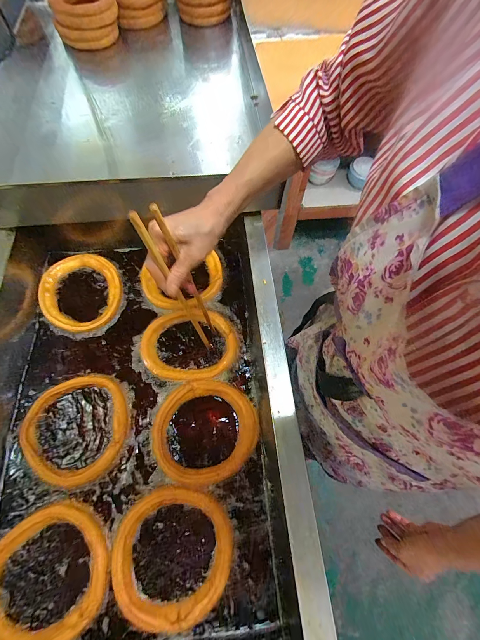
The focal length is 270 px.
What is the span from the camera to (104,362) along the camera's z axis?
22.94 inches

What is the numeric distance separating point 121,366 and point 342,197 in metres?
1.23

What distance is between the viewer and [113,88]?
1.05 m

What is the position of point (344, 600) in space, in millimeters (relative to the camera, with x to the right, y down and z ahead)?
(398, 1072, 1046)

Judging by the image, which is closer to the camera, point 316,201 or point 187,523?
point 187,523

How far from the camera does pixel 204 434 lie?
1.734 ft

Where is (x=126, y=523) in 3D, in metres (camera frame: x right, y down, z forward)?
(-0.192, 0.342, 0.461)

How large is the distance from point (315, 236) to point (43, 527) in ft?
5.52

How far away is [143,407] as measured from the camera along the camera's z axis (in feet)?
1.80

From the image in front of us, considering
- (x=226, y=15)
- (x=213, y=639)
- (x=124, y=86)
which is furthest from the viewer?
(x=124, y=86)

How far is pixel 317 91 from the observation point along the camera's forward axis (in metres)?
0.30

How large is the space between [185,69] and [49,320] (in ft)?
3.53

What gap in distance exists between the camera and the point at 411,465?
33.3cm

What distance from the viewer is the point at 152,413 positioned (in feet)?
1.78

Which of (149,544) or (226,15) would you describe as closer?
(149,544)

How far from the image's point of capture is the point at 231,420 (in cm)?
54.2

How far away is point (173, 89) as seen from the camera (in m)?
1.14

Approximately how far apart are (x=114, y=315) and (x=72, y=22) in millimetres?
987

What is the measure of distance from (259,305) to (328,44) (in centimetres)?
134.6

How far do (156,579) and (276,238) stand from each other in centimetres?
148.7

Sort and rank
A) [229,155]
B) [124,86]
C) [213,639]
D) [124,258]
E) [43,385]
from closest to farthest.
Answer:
1. [213,639]
2. [43,385]
3. [124,258]
4. [124,86]
5. [229,155]

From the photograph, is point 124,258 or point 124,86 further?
point 124,86

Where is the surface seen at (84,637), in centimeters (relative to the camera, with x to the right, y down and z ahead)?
(-23.8, 48.4, 41.7)
